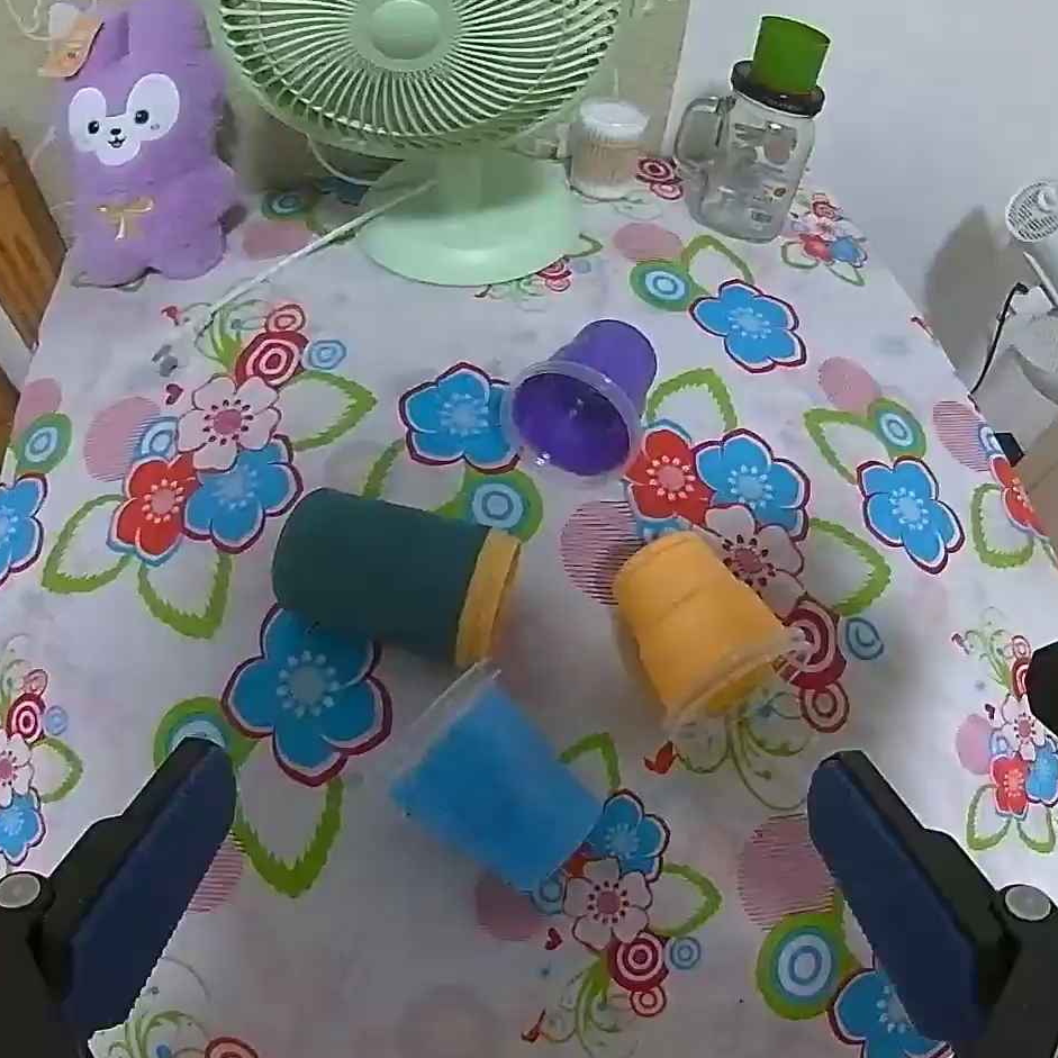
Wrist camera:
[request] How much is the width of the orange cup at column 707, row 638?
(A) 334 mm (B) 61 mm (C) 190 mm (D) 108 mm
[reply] (B) 61 mm
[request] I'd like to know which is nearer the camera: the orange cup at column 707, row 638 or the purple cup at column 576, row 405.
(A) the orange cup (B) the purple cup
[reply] (A) the orange cup
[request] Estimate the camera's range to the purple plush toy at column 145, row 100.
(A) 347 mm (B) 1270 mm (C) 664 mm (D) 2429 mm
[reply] (A) 347 mm
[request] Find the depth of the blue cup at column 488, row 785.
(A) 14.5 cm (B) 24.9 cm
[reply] (B) 24.9 cm
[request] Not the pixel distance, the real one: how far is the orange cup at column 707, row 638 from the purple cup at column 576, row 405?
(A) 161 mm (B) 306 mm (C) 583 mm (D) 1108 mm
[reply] (A) 161 mm
